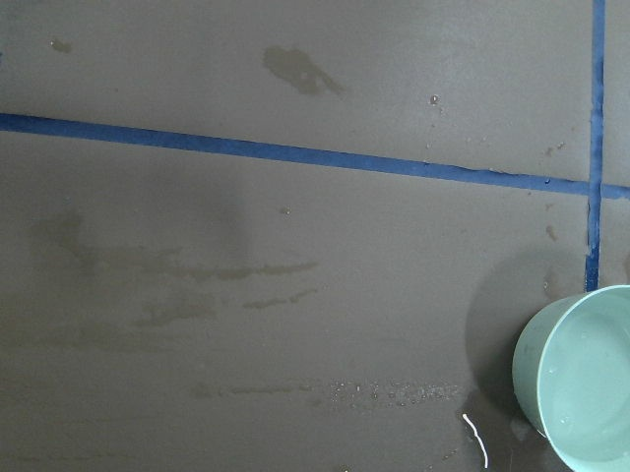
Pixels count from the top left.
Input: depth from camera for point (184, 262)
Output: ~274 mm
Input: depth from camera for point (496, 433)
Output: ~303 mm
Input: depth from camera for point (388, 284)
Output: ~295 mm
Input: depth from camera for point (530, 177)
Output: ~315 mm
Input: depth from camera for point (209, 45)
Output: ~282 mm
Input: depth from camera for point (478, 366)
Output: ~303 mm
